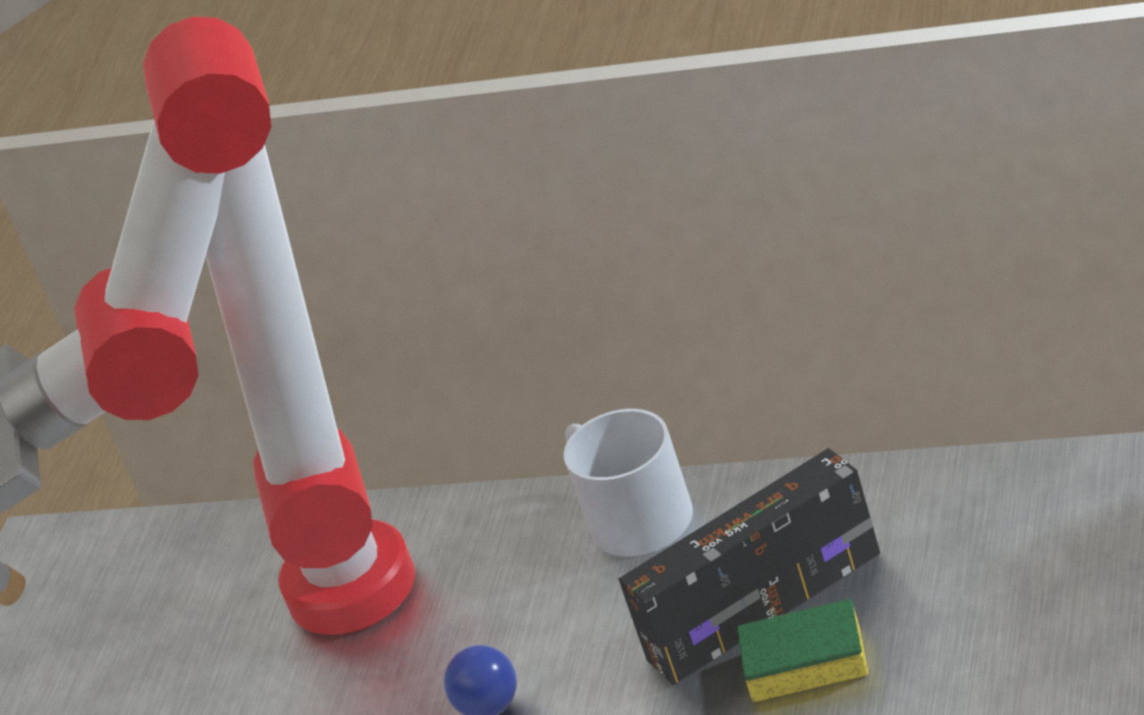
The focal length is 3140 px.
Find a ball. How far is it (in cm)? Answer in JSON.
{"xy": [480, 681], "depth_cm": 239.2}
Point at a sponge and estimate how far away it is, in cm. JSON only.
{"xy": [802, 650], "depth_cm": 235.1}
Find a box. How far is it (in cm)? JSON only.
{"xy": [750, 565], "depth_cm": 238.9}
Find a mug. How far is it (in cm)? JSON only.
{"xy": [627, 482], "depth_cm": 248.6}
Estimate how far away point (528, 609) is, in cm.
251.6
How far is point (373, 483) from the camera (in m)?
3.005
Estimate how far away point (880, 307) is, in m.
2.746
